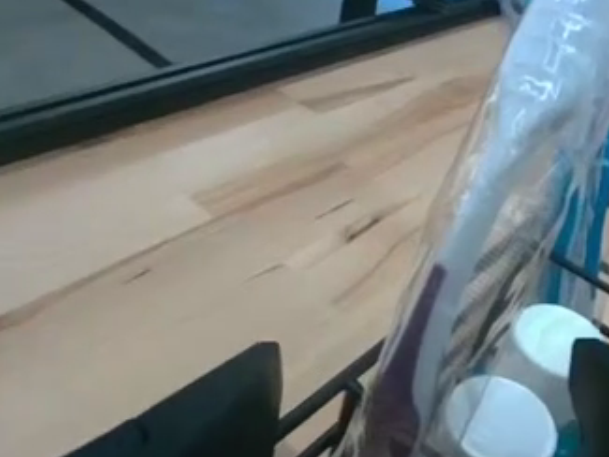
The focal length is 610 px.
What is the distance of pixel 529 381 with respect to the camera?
0.125 m

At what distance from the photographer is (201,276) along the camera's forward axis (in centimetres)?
27.9

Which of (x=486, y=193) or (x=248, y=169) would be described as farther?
(x=248, y=169)

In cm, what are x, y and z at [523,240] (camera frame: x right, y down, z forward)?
(3.1, 0.2, 8.2)

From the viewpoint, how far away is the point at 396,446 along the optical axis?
9.3cm

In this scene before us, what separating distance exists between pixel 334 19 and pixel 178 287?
2594mm

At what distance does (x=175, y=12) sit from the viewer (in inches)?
100.44

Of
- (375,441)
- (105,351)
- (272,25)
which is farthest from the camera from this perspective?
(272,25)

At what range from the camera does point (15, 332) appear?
248mm

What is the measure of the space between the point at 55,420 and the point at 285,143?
0.678ft

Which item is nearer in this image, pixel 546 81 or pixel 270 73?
pixel 546 81

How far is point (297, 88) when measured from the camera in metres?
0.425

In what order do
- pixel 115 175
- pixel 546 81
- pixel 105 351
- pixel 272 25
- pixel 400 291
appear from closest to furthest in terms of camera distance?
pixel 546 81
pixel 105 351
pixel 400 291
pixel 115 175
pixel 272 25

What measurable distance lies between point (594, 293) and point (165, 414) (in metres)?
0.116

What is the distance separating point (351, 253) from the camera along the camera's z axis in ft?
0.981

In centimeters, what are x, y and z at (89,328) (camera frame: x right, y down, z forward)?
(-8.5, 4.0, 25.2)

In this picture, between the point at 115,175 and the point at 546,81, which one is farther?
the point at 115,175

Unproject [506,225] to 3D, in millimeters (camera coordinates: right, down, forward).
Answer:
(27, 0, 79)

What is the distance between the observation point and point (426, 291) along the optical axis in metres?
0.082

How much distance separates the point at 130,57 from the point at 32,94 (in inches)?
14.88

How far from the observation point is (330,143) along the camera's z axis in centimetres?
37.6

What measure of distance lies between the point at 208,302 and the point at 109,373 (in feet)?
0.166

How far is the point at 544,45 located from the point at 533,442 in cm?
7.3
